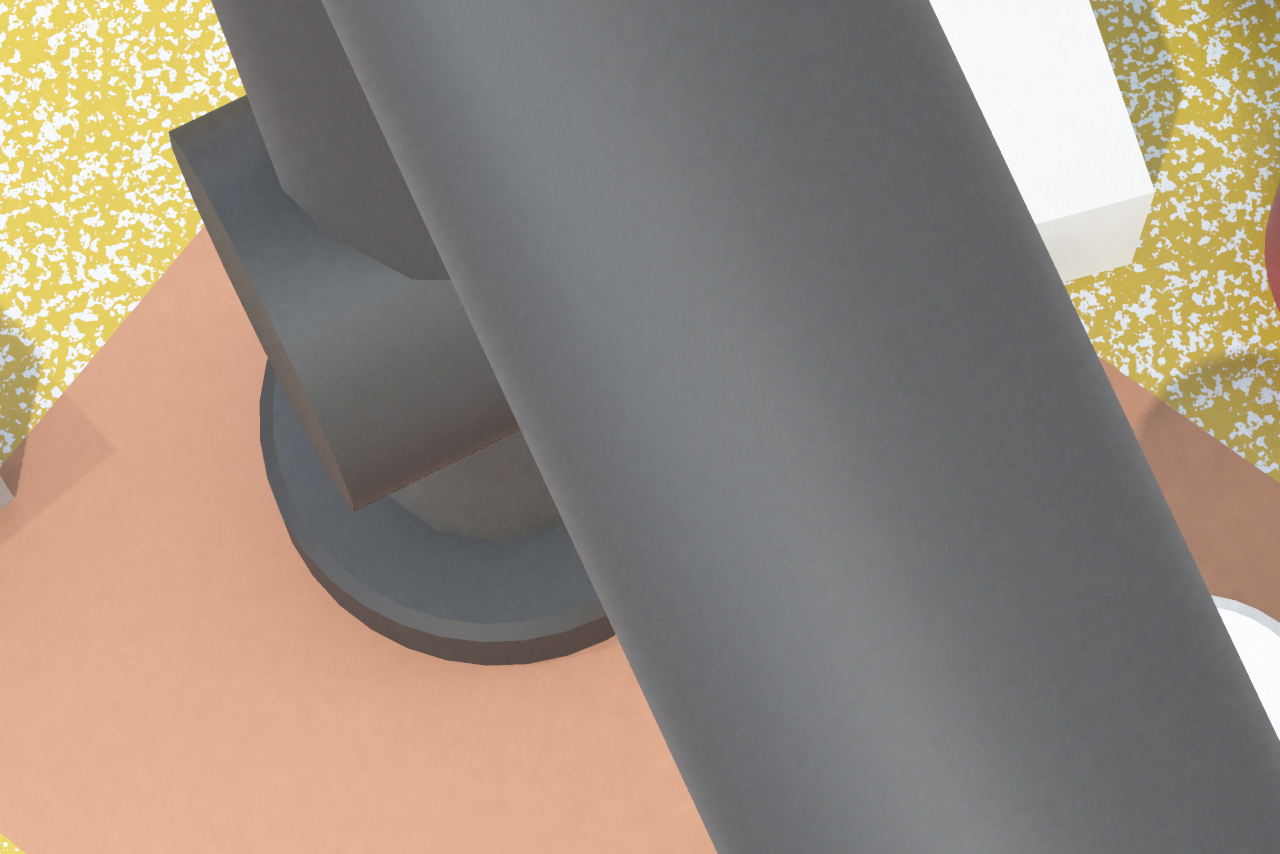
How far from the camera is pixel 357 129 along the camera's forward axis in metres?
0.790

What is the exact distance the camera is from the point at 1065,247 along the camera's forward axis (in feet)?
3.419

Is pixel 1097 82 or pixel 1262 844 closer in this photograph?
pixel 1262 844

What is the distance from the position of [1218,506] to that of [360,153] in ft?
1.131

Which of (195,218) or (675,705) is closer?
(675,705)

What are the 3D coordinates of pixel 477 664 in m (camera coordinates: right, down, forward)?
(-0.045, 0.065, 1.037)

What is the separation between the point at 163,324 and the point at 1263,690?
0.340m

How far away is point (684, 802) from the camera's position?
1.029 m

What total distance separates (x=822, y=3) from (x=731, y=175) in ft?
0.088

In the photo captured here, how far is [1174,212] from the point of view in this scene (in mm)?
1078

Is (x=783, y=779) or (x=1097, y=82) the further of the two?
(x=1097, y=82)

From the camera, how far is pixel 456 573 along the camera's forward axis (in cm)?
101.3

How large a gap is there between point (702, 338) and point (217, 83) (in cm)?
63.2

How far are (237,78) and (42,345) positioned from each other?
3.81 inches

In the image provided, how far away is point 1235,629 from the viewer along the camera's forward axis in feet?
3.005

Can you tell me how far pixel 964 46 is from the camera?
1.031 metres

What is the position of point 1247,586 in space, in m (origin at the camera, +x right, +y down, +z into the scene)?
(0.168, 0.044, 1.045)

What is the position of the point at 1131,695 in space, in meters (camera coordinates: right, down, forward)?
(0.063, 0.034, 0.481)

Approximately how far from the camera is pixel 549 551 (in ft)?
3.327

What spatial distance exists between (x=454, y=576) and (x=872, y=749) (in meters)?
0.539

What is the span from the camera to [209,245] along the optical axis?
107.8cm
